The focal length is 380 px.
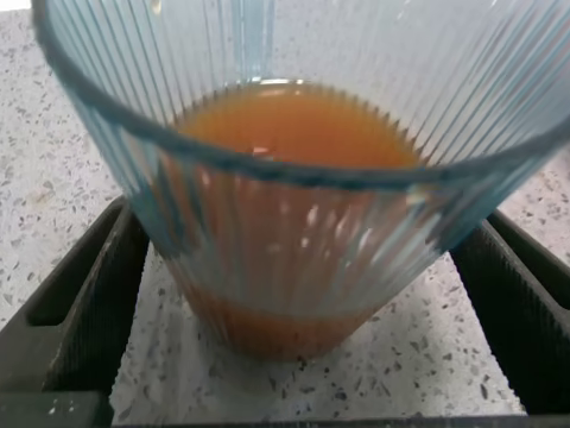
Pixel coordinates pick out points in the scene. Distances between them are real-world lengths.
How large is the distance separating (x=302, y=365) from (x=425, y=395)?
41mm

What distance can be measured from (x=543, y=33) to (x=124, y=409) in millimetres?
142

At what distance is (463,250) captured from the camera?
11.0 cm

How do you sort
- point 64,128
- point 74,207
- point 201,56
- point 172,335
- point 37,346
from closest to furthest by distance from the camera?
point 37,346, point 201,56, point 172,335, point 74,207, point 64,128

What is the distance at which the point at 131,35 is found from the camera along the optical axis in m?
0.082

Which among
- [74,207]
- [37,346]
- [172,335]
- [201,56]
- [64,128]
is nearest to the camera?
[37,346]

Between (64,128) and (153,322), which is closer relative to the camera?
(153,322)

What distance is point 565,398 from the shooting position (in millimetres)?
73

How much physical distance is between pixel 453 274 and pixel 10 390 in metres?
0.144

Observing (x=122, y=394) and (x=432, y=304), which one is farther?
(x=432, y=304)

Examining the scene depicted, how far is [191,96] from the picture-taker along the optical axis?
0.359ft

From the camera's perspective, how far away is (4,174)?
16.1cm

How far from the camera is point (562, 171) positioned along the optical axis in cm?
18.8

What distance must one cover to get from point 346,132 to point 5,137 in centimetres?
16.0

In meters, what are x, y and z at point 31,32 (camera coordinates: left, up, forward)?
(0.150, 0.107, 0.217)

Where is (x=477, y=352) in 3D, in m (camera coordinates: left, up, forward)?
(-0.067, -0.048, 0.136)

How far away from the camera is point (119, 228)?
0.309ft

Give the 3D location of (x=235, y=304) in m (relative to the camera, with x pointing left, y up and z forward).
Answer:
(0.010, -0.018, 0.076)

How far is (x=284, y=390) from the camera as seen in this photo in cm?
12.4

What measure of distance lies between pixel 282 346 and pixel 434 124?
2.84 inches

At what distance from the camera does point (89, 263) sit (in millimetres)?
87

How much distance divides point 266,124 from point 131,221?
0.165 ft
